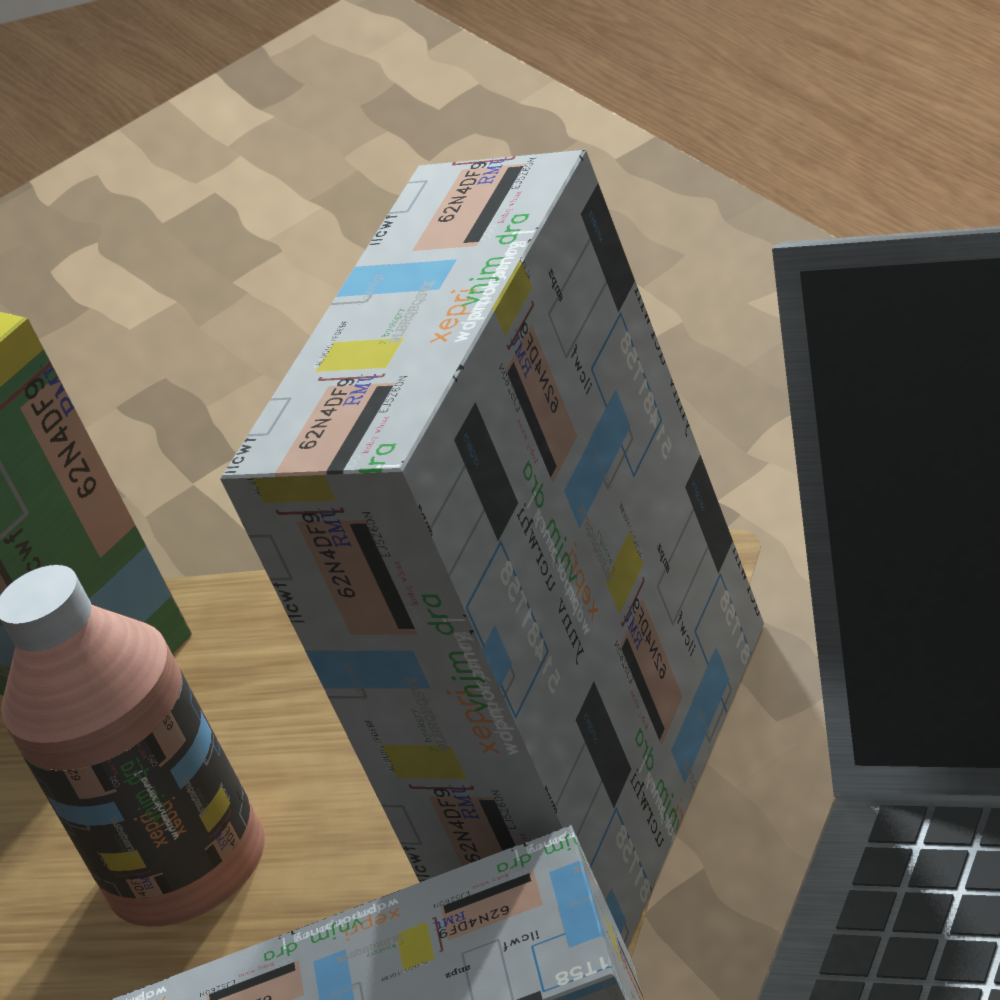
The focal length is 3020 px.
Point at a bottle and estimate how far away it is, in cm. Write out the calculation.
Pixel: (124, 754)
Edge pixels: (23, 575), (213, 907)
Apparent size = sqrt((213 - 23)**2 + (907 - 575)**2) = 383 px
True size ~ 14.1 cm
Distance = focal length * true size / apparent size = 3020 * 14.1 / 383 = 111.2 cm
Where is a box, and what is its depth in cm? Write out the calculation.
Pixel: (503, 530)
Edge pixels: (374, 237), (634, 930)
Apparent size = sqrt((634 - 374)**2 + (930 - 237)**2) = 740 px
True size ~ 24.5 cm
Distance = focal length * true size / apparent size = 3020 * 24.5 / 740 = 100.0 cm
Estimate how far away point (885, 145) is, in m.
2.731
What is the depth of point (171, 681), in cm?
105.4
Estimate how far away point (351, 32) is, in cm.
161.4
